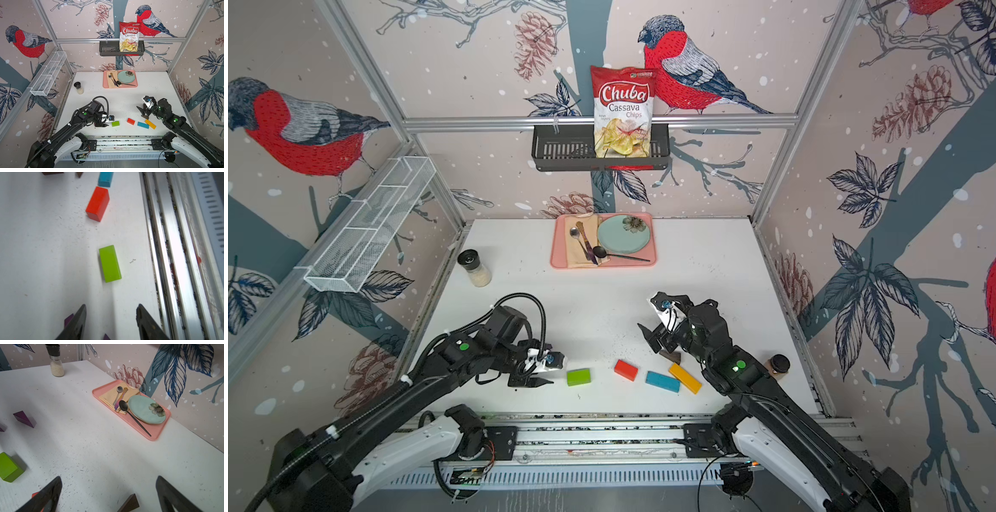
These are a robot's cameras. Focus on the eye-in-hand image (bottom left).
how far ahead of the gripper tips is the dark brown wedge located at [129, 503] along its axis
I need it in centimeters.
6.1 centimeters
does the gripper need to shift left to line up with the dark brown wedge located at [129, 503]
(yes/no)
no
